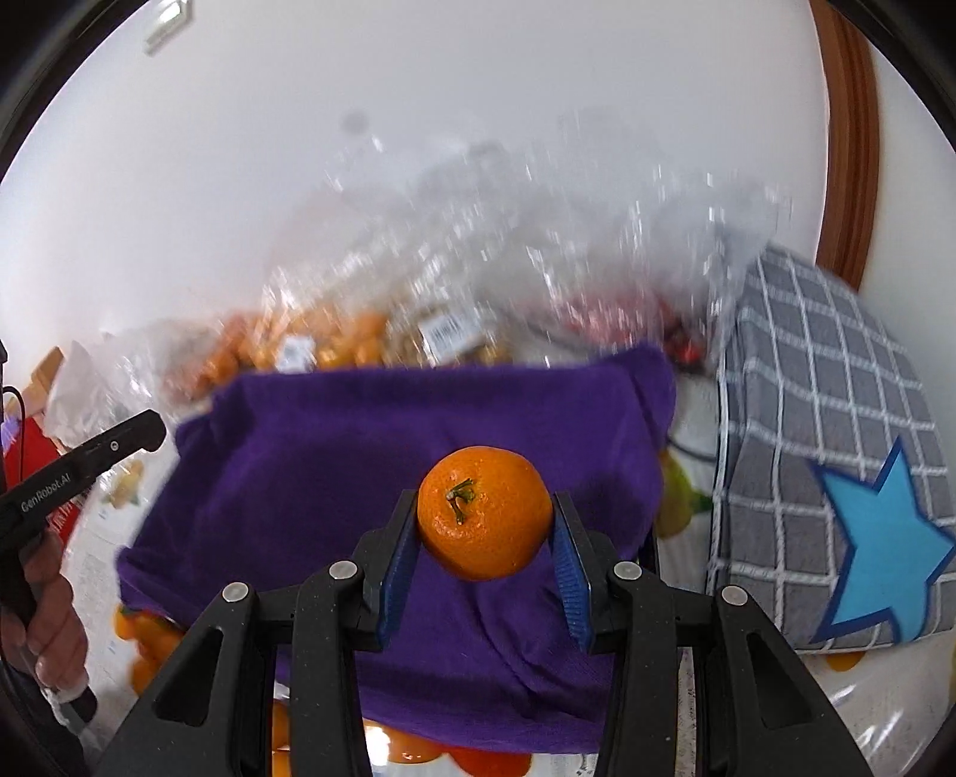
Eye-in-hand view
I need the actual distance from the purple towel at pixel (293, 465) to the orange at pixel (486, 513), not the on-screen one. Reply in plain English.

approx 0.209 metres

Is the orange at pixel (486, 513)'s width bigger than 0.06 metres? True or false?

False.

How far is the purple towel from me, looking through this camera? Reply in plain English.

I'd estimate 0.246 metres.

